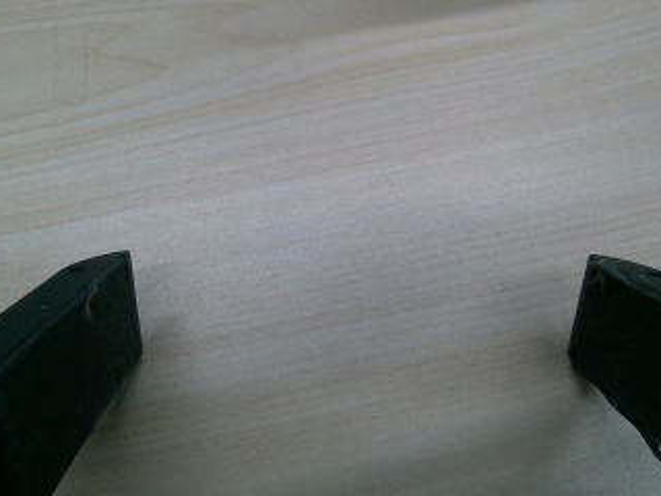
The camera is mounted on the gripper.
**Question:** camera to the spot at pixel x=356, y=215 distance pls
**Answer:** 11.0 cm

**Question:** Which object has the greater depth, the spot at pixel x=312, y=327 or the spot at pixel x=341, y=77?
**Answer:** The spot at pixel x=341, y=77

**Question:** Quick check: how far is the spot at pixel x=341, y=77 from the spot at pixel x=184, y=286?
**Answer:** 7.5 cm

